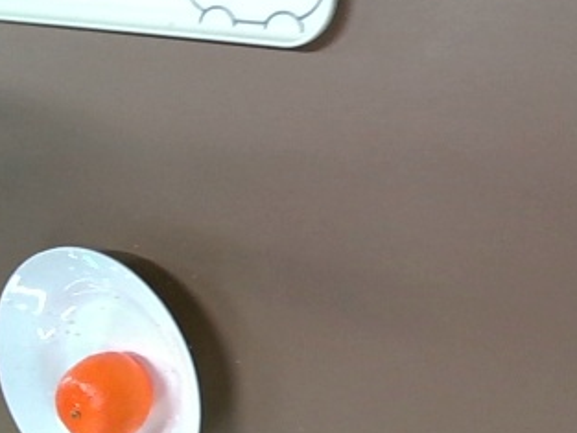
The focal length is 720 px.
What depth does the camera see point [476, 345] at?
0.465 m

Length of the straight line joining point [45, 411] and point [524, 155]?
0.485 m

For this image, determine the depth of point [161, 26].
0.558 m

